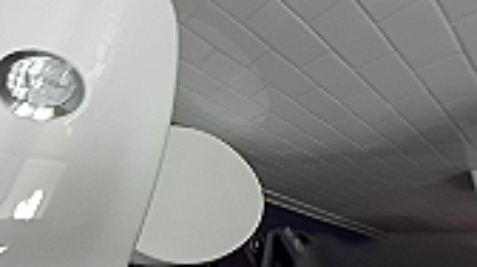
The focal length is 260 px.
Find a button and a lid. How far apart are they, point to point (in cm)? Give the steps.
Button: pixel (41, 83), depth ≈ 19.9 cm
Lid: pixel (203, 200), depth ≈ 72.0 cm
Offset in the image plane ≈ 22.3 cm
Depth offset = 72.0 − 19.9 = 52.1 cm
Distance = √(offset in the image plane² + depth offset²) = √(22.3² + 52.1²) = 56.7 cm
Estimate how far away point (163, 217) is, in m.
0.63
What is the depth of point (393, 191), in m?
1.19
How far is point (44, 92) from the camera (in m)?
0.20
